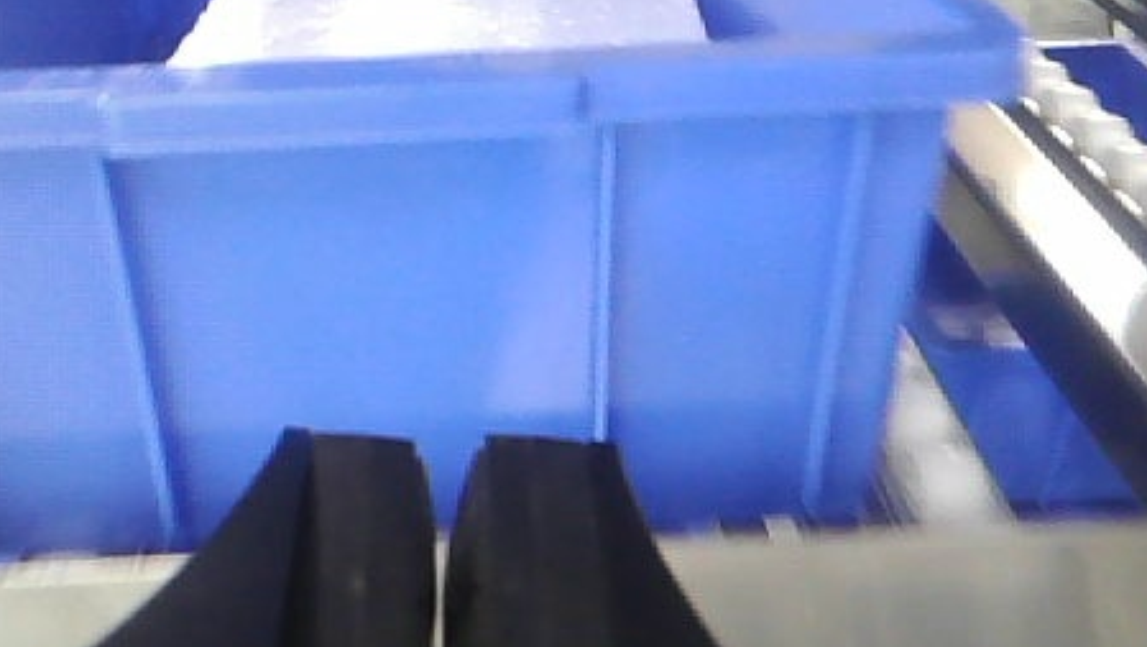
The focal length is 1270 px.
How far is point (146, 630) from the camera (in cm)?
8.6
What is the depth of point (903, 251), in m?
0.368
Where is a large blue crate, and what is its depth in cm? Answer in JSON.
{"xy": [364, 177], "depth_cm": 35.3}
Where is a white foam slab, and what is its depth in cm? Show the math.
Pixel: (438, 24)
Endpoints: (196, 26), (696, 4)
Size in the image = √((696 − 196)² + (26 − 4)²) = 500 px
Actual size ≈ 24.2 cm
Distance = focal length × actual size / size in the image = 1270 × 24.2 / 500 = 61.5 cm
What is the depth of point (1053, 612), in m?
0.401
